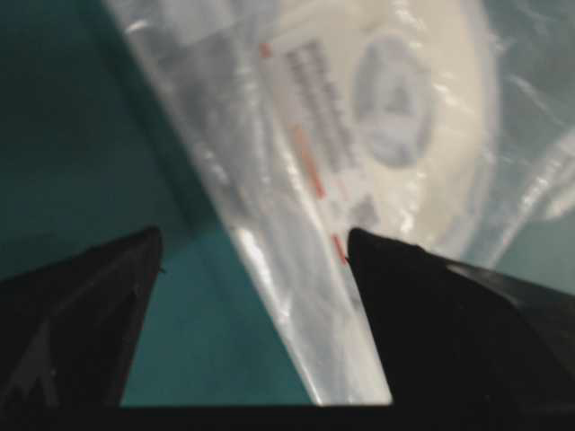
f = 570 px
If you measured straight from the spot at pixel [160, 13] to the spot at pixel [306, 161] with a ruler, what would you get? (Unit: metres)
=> 0.083m
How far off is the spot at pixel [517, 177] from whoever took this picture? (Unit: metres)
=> 0.352m
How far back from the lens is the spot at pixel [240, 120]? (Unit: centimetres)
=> 21.0cm
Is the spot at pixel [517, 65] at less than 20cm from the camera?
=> no
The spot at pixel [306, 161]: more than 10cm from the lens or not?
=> yes
